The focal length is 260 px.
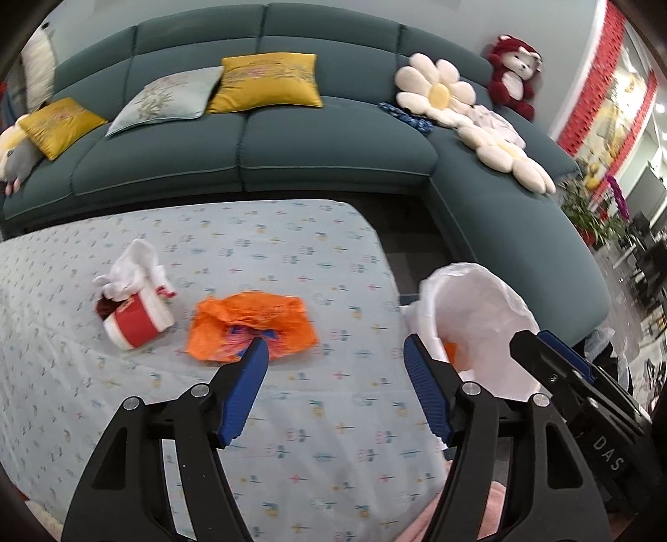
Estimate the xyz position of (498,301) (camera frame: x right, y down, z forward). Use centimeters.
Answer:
(29.8, 5.4, 39.6)

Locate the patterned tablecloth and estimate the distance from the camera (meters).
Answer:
(291, 417), 0.242 meters

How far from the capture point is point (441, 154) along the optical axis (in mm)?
846

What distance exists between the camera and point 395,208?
3.903 feet

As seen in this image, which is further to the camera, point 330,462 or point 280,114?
point 280,114

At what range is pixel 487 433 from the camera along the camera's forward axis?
54 millimetres

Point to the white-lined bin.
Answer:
(479, 316)

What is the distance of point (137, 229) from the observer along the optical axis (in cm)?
35.0

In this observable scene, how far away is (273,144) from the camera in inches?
27.63

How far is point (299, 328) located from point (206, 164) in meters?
0.659

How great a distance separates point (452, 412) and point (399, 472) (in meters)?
0.235

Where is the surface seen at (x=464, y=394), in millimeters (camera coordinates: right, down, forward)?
(44, 42, 72)

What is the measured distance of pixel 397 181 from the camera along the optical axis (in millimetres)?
876

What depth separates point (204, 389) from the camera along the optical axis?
0.075 m

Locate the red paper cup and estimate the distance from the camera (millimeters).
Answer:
[136,319], 234 millimeters

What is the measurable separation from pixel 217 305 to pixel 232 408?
0.225 m

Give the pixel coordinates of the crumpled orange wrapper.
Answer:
(249, 331)

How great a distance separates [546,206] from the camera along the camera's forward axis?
725 millimetres

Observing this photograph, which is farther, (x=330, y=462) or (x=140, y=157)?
(x=140, y=157)

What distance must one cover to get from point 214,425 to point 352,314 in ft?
0.898

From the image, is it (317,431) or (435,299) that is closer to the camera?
(317,431)
